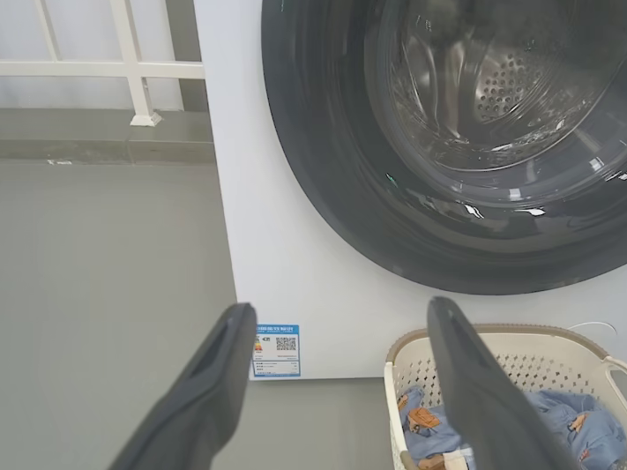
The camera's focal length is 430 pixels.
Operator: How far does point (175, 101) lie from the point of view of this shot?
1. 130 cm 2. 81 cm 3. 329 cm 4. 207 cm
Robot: 1
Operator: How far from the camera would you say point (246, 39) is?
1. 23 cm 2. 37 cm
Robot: 2
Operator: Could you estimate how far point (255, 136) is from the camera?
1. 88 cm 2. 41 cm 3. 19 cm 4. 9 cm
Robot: 2
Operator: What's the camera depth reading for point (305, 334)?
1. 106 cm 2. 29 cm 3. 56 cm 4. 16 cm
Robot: 3
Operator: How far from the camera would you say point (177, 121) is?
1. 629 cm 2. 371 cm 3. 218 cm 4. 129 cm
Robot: 4
